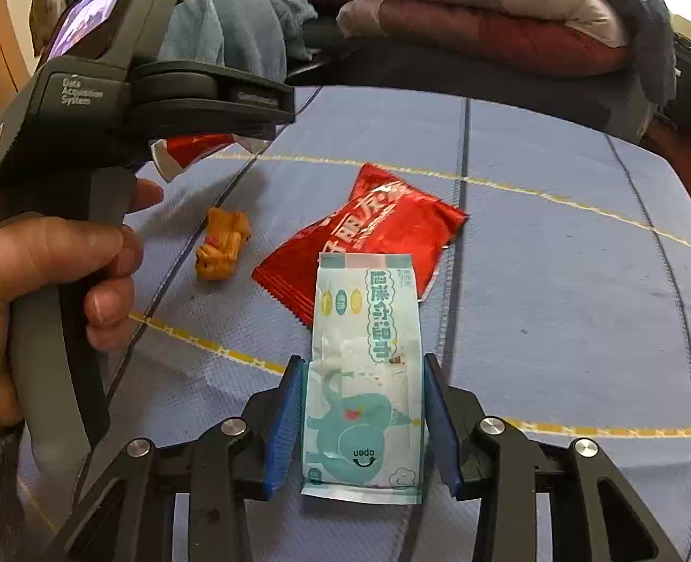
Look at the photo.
### Depth of point <597, 423> from the viewer? (in inches)
4.3

### what depth is point <444, 176> at
(in inches)
8.5

### Which sits further from the lens, point <171, 394> or point <282, 177>?
point <282, 177>

### Tell me how far into the scene point <231, 387> sits, measured from the camera. (in inches)
5.6

### 8 inches: is point <484, 329> farther than that from the camera? Return a boolean.
false

### distance point <231, 387> and point <444, 176>
(in inches)
7.5

### Give me the depth of point <218, 328>. (in inches)
6.4

